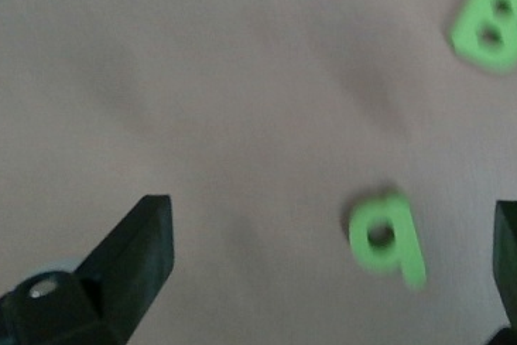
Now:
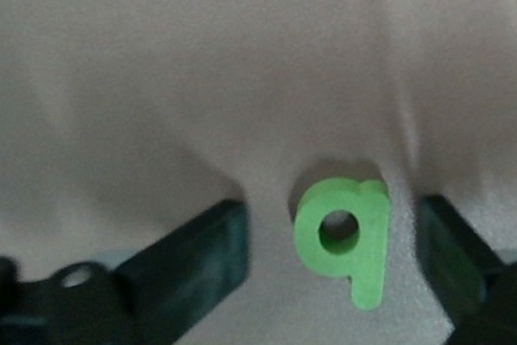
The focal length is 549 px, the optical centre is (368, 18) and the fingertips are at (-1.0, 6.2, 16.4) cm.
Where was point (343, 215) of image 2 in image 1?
[379, 222]
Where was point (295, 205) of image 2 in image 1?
[347, 226]
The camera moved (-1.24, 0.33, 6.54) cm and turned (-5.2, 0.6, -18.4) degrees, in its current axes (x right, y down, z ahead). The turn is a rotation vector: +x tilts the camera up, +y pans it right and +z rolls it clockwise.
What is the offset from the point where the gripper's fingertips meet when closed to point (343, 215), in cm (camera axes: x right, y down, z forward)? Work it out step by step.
In image 1: (379, 222)
Lens distortion: small
Without the rotation = (379, 222) rotated by (5.2, -0.6, 18.4) degrees = (318, 160)
Disparity in y = 160 - 215 = -55 px
Pixels from centre = 160 - 18 = 142 px
Depth = (focal length * move down - pixels from centre * move ahead) / disparity = (549 * 0.33 - 142 * 6.54) / (-55) = (181.17 - 928.68) / (-55) = -747.51 / (-55) = 13.6 cm
Right of the camera = (x - centre x) * depth / focal length = (343 - 368) * 13.6 / 549 = -0.6 cm
Down from the camera = (y - centre y) * depth / focal length = (215 - 18) * 13.6 / 549 = 4.9 cm
From the fingertips = (right, down, depth) - fingertips = (-0.6, 4.9, 13.6) - (-1.0, 6.2, 16.4) = (0.4, -1.3, -2.8) cm
If I closed now, would that point be between the fingertips? maybe
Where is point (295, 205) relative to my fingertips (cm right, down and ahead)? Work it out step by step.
In image 1: (347, 226)
Lens distortion: small
Without the rotation = (347, 226) rotated by (5.2, -0.6, 18.4) degrees = (287, 154)
Disparity in y = 154 - 205 = -51 px
Pixels from centre = 154 - 18 = 136 px
Depth = (focal length * move down - pixels from centre * move ahead) / disparity = (549 * 0.33 - 136 * 6.54) / (-51) = (181.17 - 889.44) / (-51) = -708.27 / (-51) = 13.9 cm
Right of the camera = (x - centre x) * depth / focal length = (295 - 368) * 13.9 / 549 = -1.8 cm
Down from the camera = (y - centre y) * depth / focal length = (205 - 18) * 13.9 / 549 = 4.7 cm
From the fingertips = (right, down, depth) - fingertips = (-1.8, 4.7, 13.9) - (-1.0, 6.2, 16.4) = (-0.8, -1.5, -2.5) cm
If I closed now, would that point be between the fingertips? maybe
